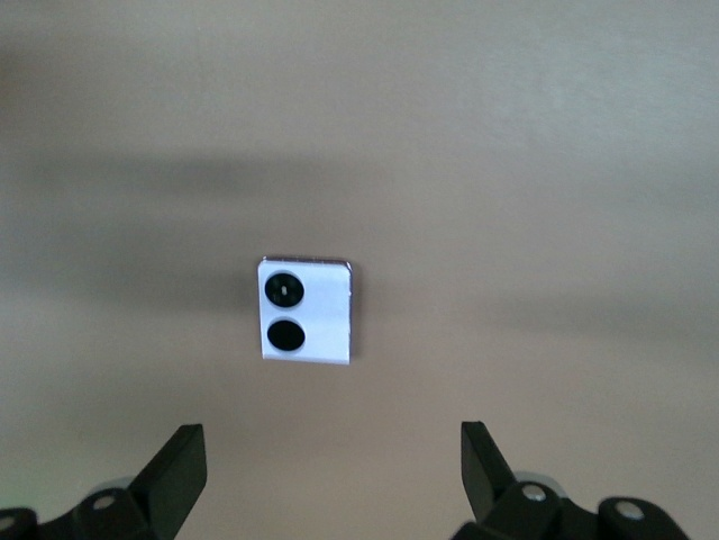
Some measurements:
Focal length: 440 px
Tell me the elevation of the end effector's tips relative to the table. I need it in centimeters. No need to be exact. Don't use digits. nineteen centimetres
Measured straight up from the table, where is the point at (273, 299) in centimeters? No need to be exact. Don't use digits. two centimetres
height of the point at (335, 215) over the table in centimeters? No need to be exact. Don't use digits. zero centimetres
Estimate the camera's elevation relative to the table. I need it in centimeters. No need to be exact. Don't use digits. thirty-three centimetres
